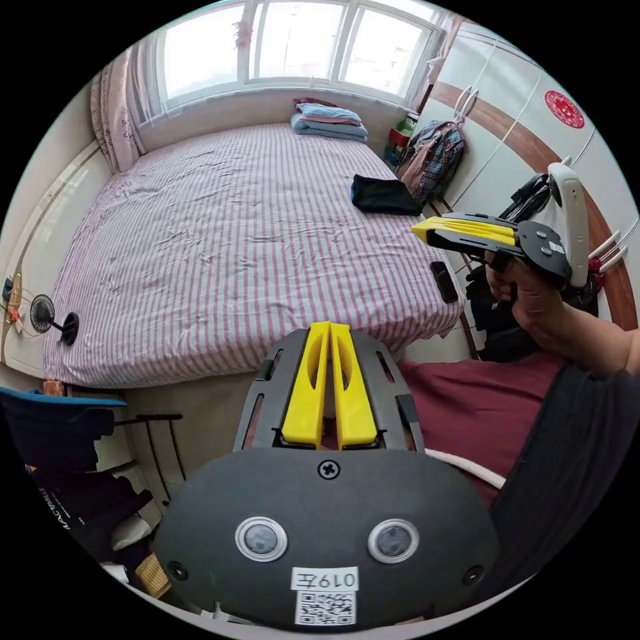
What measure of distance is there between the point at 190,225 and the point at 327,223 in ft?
2.297

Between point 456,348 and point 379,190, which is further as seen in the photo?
point 456,348

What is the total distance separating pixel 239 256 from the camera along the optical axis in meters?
0.706

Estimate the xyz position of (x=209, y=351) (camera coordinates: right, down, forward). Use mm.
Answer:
(-403, 95, 592)

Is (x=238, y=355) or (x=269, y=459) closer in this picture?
(x=269, y=459)

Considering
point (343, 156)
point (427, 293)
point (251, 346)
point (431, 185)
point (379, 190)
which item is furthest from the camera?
point (431, 185)

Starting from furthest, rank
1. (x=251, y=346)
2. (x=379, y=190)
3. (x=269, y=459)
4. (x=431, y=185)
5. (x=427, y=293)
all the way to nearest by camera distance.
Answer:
(x=431, y=185), (x=379, y=190), (x=427, y=293), (x=251, y=346), (x=269, y=459)

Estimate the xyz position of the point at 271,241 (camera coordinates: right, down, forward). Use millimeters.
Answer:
(-227, -359, 751)

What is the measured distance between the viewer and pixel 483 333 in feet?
4.142

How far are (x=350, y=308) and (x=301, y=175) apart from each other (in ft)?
3.040

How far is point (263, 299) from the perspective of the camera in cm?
66.4

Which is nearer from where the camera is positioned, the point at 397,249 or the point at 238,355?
the point at 238,355

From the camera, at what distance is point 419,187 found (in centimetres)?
136.2

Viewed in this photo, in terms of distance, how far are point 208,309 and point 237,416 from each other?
815 millimetres

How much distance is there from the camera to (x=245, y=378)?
1.158 meters

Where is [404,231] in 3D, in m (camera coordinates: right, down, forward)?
(0.432, -0.500, 0.879)

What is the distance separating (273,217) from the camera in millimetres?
797

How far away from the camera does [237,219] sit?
768mm

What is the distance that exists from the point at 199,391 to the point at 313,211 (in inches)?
51.85

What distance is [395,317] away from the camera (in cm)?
70.7

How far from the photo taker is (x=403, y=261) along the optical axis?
0.809 metres

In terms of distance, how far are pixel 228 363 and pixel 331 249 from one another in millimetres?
631

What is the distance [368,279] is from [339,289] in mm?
138
